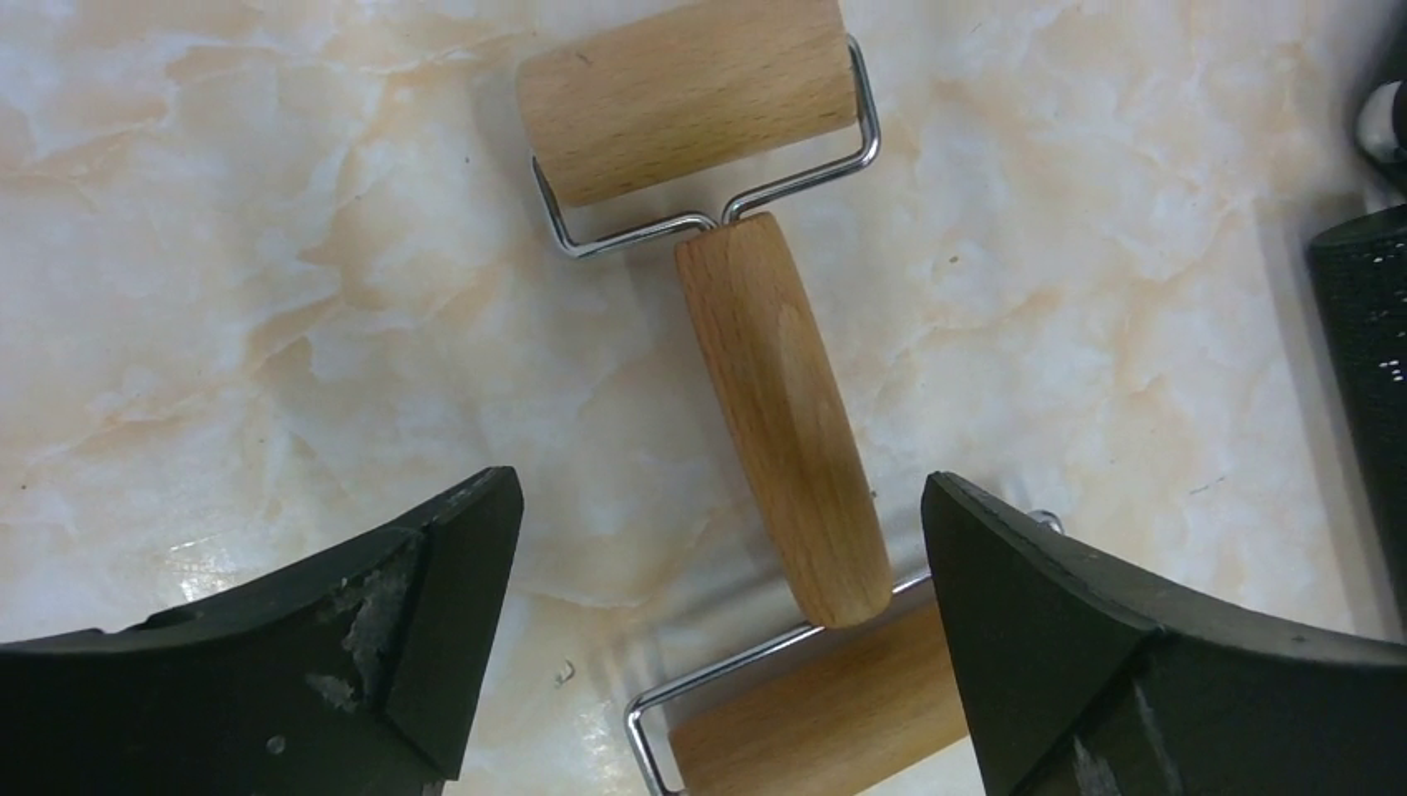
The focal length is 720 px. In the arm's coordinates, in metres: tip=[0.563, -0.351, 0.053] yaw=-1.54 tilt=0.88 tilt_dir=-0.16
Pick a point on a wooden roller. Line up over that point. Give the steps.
Wooden roller: pixel (710, 83)
Going straight down, the gripper lands at: (693, 477)
Gap right in the image ≈ -0.003 m
Gap up in the image ≈ 0.081 m
Image right, in the arm's axes = (cos(yaw), sin(yaw)) = (cos(-1.54), sin(-1.54)) = (0.031, -1.000)
Image up, in the arm's axes = (-sin(yaw), cos(yaw)) = (1.000, 0.031)
Move = gap right · image right + gap up · image up = -0.003 · (0.031, -1.000) + 0.081 · (1.000, 0.031) = (0.081, 0.006) m
Target = tip + move = (0.563, -0.351) + (0.081, 0.006) = (0.644, -0.345) m
Distance to move = √(0.081² + 0.006²) = 0.081 m
Lined up before moving (within 0.02 m)? 0.081 ≥ 0.02, so no
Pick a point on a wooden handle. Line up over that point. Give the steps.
Wooden handle: pixel (749, 307)
Going straight down, the gripper lands at: (693, 477)
Gap right in the image ≈ 0.006 m
Gap up in the image ≈ 0.038 m
Image right, in the arm's axes = (cos(yaw), sin(yaw)) = (cos(-1.54), sin(-1.54)) = (0.031, -1.000)
Image up, in the arm's axes = (-sin(yaw), cos(yaw)) = (1.000, 0.031)
Move = gap right · image right + gap up · image up = 0.006 · (0.031, -1.000) + 0.038 · (1.000, 0.031) = (0.038, -0.005) m
Target = tip + move = (0.563, -0.351) + (0.038, -0.005) = (0.601, -0.356) m
Distance to move = √(0.038² + (-0.005)²) = 0.038 m
Lined up before moving (within 0.02 m)? 0.038 ≥ 0.02, so no
